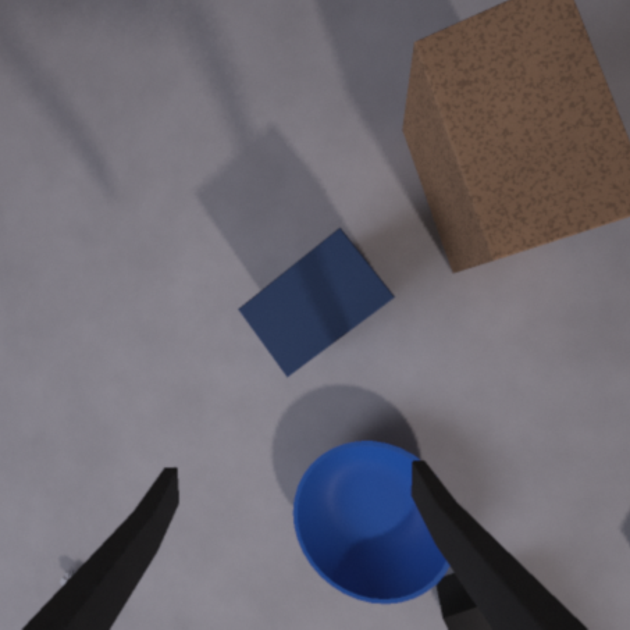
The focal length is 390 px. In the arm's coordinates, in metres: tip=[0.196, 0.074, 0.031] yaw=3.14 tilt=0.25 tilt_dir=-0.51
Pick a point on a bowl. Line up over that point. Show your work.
Bowl: at (366, 525)
Spot straight below the gripper: (331, 402)
Offset right in the picture ≈ 0.023 m
Offset up in the picture ≈ -0.084 m
Picture right, in the arm's axes = (cos(yaw), sin(yaw)) = (cos(3.14), sin(3.14)) = (-1.000, 0.002)
Picture up, in the arm's axes = (-sin(yaw), cos(yaw)) = (-0.002, -1.000)
Move = offset right * picture right + offset up * picture up = 0.023 * (-1.000, 0.002) + (-0.084) * (-0.002, -1.000) = (-0.023, 0.084) m
Target = tip + move = (0.196, 0.074) + (-0.023, 0.084) = (0.173, 0.158) m
Distance to move = sqrt((-0.023)^2 + 0.084^2) = 0.087 m
Lined up before moving (within 0.02 m)? 0.087 >= 0.02, so no
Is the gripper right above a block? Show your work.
Block: at (316, 302)
Spot straight below the gripper: (331, 402)
Offset right in the picture ≈ 0.002 m
Offset up in the picture ≈ 0.073 m
Picture right, in the arm's axes = (cos(yaw), sin(yaw)) = (cos(3.14), sin(3.14)) = (-1.000, 0.002)
Picture up, in the arm's axes = (-sin(yaw), cos(yaw)) = (-0.002, -1.000)
Move = offset right * picture right + offset up * picture up = 0.002 * (-1.000, 0.002) + 0.073 * (-0.002, -1.000) = (-0.002, -0.073) m
Target = tip + move = (0.196, 0.074) + (-0.002, -0.073) = (0.194, 0.001) m
Distance to move = sqrt((-0.002)^2 + (-0.073)^2) = 0.073 m
Lined up (within 0.02 m)? 0.073 >= 0.02, so no
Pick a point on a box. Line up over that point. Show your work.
Box: at (518, 131)
Spot straight below the gripper: (331, 402)
Offset right in the picture ≈ 0.096 m
Offset up in the picture ≈ 0.145 m
Picture right, in the arm's axes = (cos(yaw), sin(yaw)) = (cos(3.14), sin(3.14)) = (-1.000, 0.002)
Picture up, in the arm's axes = (-sin(yaw), cos(yaw)) = (-0.002, -1.000)
Move = offset right * picture right + offset up * picture up = 0.096 * (-1.000, 0.002) + 0.145 * (-0.002, -1.000) = (-0.096, -0.145) m
Target = tip + move = (0.196, 0.074) + (-0.096, -0.145) = (0.100, -0.071) m
Distance to move = sqrt((-0.096)^2 + (-0.145)^2) = 0.174 m
Lined up before moving (within 0.02 m)? 0.174 >= 0.02, so no
